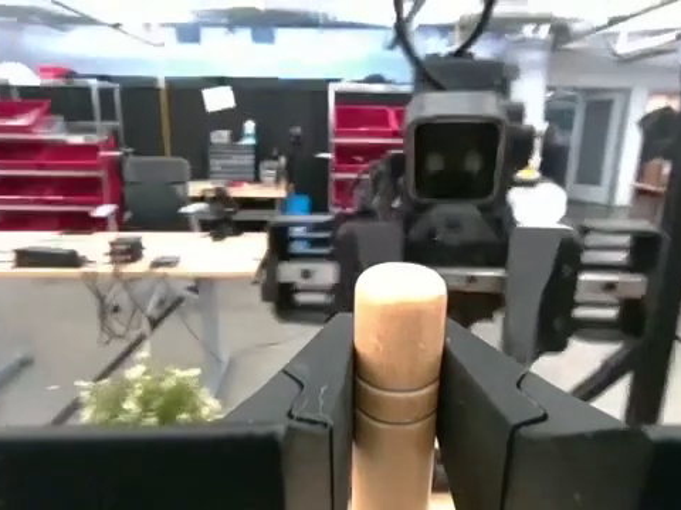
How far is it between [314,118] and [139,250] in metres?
3.047

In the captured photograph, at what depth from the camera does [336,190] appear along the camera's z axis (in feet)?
14.726

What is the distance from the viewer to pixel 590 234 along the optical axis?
0.202 metres

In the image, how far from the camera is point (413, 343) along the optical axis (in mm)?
81

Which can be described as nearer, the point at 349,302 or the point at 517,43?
the point at 349,302

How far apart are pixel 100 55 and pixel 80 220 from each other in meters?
1.743

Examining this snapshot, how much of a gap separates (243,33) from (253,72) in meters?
0.416

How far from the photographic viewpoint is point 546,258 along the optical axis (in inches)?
7.25

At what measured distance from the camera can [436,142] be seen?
219 millimetres

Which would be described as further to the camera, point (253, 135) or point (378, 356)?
point (253, 135)

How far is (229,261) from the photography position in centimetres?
206.5

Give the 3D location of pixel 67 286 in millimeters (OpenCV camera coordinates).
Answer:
(-2319, 271, 3919)

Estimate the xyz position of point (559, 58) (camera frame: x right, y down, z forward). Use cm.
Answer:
(235.5, -211.2, 486.7)

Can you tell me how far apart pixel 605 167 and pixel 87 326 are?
5204 mm

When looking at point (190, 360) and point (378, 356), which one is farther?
point (190, 360)

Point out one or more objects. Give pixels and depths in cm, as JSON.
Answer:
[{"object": "wooden handle", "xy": [399, 306], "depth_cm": 8.0}]

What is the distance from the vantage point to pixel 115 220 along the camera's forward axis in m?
3.568

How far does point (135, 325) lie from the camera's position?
321.0 cm
